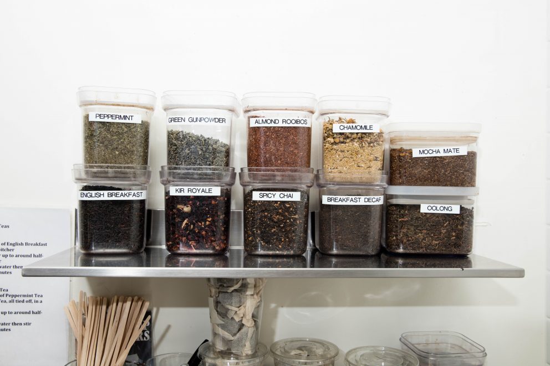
[request] Depth check: which is nearer the camera, the stainless steel shelf or the plastic container lid at (443, 346)?
(A) the stainless steel shelf
(B) the plastic container lid
[reply] A
[request] Is the clear plastic container at (433, 153) more than 5.5cm wide, edge to edge?
(A) No
(B) Yes
[reply] B
[request] Report the longest visible dimension of the stainless steel shelf.
(A) 108.6cm
(B) 71.8cm
[reply] B
[request] Give the true size of the white plastic lid at (433, 190) along its longest axis.
(A) 14.2cm
(B) 7.5cm
(C) 4.0cm
(D) 2.1cm
[reply] A
